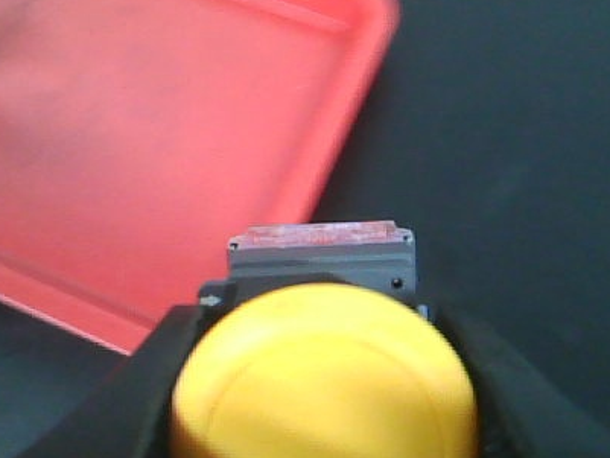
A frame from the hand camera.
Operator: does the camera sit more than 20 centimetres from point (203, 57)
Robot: yes
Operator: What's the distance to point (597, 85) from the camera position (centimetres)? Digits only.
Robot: 44.9
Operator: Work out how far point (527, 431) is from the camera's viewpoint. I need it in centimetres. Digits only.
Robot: 8.1
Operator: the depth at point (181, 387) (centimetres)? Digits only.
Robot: 9.4
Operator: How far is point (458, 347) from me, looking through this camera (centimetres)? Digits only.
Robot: 10.4
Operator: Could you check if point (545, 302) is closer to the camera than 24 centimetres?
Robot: no
